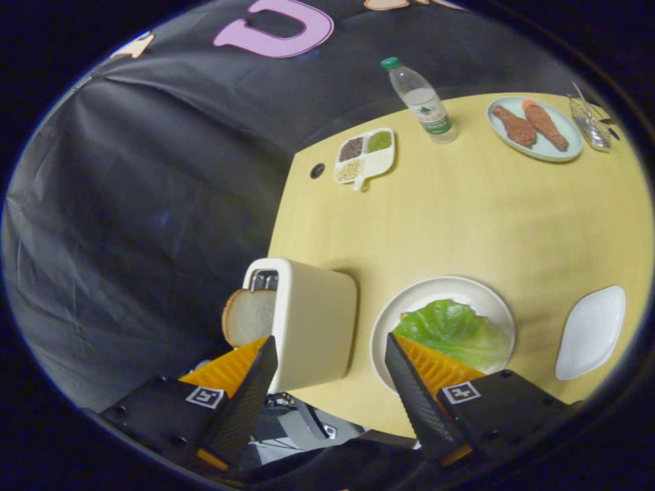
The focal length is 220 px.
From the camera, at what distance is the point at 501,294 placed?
9.16 inches

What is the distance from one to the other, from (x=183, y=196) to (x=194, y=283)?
340 millimetres

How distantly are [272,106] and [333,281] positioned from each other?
70.1 centimetres

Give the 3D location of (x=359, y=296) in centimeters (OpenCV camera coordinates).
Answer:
(5.7, 10.5, 39.1)

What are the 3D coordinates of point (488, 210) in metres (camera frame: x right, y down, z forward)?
(0.250, -0.066, 0.281)

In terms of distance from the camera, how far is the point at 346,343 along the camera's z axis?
34.1 centimetres

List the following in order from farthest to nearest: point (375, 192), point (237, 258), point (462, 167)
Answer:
point (237, 258)
point (375, 192)
point (462, 167)

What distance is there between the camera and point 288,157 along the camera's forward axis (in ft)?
2.81

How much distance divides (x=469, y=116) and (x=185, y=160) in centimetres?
84.2

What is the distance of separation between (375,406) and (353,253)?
1.108 ft

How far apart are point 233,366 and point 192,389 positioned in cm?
3.4

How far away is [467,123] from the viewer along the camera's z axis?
345 mm

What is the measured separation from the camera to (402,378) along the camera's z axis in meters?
0.09

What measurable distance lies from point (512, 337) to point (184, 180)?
3.023ft

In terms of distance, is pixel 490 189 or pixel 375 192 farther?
pixel 375 192

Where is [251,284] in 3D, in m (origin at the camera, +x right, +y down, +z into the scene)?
(-0.119, 0.069, 0.331)

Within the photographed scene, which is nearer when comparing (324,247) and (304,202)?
(324,247)

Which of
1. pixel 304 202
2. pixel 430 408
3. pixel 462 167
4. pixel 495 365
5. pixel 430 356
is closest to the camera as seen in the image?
pixel 430 408

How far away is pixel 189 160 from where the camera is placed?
61.4cm

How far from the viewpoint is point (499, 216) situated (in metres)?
0.27

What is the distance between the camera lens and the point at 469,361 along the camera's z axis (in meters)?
0.22

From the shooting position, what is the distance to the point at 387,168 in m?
0.42

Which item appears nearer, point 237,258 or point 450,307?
point 450,307
